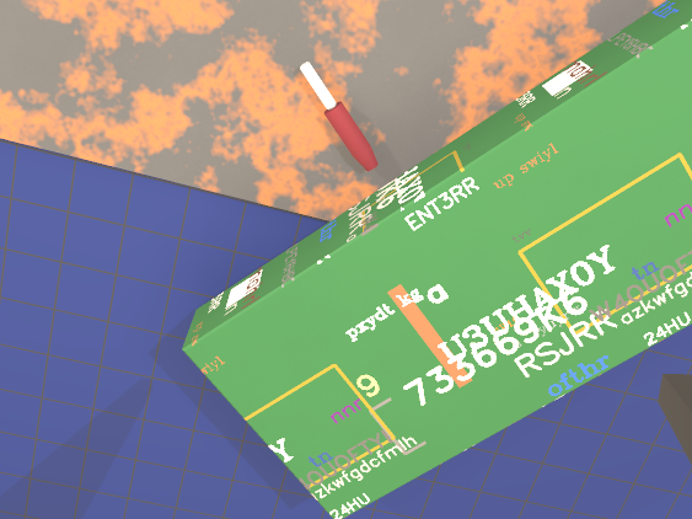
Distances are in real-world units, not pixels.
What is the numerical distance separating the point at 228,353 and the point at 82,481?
0.383 ft

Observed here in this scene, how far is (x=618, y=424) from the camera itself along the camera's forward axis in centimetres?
35.0

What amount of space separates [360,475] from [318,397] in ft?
0.125

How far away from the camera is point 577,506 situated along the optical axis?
1.205ft

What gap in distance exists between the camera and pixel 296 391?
0.301m

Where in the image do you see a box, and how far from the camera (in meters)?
[521,258], 0.280 meters

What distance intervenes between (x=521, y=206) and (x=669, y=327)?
0.236 ft

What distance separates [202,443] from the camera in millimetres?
354

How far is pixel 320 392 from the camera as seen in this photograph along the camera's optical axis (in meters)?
0.302

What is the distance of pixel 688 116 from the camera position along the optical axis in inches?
10.24

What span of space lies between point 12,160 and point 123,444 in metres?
0.129

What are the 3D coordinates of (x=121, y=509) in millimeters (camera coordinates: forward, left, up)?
(368, 99, -111)

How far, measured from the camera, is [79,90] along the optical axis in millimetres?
290

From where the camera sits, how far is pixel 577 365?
297mm

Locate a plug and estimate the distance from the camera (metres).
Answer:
(342, 121), 0.287 metres

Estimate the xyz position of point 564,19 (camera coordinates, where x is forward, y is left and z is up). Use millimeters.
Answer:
(280, -74, 82)
